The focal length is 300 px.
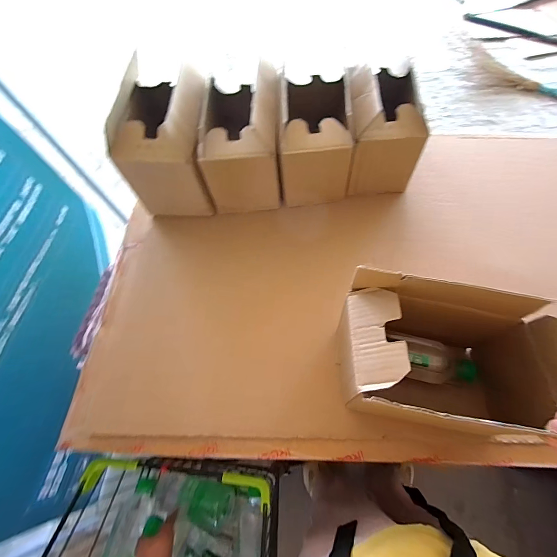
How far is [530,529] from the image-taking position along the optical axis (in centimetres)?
98.8

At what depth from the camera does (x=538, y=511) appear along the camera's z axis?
3.235 feet

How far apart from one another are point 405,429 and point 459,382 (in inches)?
4.40

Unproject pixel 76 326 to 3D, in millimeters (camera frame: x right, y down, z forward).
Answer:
(-540, 124, 900)

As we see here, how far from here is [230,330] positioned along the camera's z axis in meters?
0.70

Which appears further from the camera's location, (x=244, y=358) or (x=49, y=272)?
(x=49, y=272)

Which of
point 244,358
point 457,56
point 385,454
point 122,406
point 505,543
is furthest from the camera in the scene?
point 457,56

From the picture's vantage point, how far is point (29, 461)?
0.82 meters

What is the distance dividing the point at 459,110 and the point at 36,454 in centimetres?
249.1

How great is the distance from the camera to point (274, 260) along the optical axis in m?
0.74

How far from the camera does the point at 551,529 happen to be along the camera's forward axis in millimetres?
971

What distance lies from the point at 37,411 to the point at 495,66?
2.73 m

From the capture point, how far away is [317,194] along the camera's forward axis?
62.9 centimetres

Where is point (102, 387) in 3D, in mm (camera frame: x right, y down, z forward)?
(-285, 177, 551)

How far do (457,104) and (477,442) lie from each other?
212.9 cm

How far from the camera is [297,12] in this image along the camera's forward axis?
1840 mm

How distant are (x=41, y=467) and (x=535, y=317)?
3.659ft

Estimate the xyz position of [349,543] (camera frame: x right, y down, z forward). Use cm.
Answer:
(10.2, 36.2, 43.7)

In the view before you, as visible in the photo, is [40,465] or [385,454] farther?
[40,465]

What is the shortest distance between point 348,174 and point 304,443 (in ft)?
1.59

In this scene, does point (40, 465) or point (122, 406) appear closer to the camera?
point (122, 406)

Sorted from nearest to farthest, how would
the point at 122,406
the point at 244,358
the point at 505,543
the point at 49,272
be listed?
the point at 122,406
the point at 244,358
the point at 49,272
the point at 505,543

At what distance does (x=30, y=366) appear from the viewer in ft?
2.59
